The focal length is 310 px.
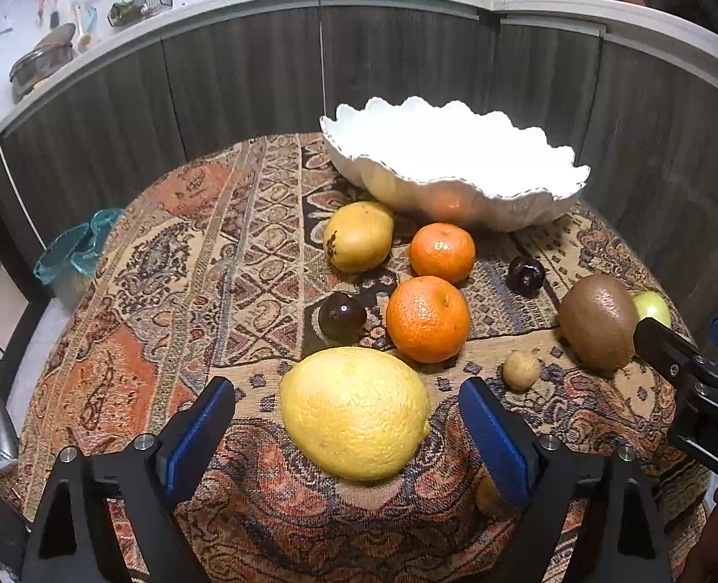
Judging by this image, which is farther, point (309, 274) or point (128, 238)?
point (128, 238)

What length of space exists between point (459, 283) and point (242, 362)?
152mm

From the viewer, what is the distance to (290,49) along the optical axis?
538 millimetres

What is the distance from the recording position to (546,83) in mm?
418

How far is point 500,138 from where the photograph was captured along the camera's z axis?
34.0 centimetres

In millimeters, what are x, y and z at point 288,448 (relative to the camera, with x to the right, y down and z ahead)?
(-33, 75, 128)

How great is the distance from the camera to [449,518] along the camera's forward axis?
103 millimetres

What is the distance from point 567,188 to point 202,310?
33.8 cm

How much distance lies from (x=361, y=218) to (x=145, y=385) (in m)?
0.18

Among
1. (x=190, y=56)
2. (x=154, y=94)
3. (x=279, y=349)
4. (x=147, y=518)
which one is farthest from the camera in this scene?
(x=154, y=94)

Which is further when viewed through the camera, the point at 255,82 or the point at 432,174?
the point at 255,82

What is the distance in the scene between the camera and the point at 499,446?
0.07 metres

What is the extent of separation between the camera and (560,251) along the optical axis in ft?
0.77

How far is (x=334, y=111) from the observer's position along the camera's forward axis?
674mm

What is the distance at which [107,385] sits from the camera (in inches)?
5.47

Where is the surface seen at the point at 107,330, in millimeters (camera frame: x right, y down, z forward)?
(-185, 28, 167)

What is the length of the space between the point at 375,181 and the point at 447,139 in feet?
0.72

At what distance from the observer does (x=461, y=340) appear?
14.8cm

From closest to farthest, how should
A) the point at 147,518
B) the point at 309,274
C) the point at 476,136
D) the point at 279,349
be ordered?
the point at 147,518
the point at 279,349
the point at 309,274
the point at 476,136

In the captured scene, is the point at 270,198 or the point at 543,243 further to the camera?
the point at 270,198

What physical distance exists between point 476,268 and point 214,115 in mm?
750

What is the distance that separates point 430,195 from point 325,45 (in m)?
0.63

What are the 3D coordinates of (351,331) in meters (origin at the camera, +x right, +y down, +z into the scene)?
(-0.004, 0.022, 0.167)
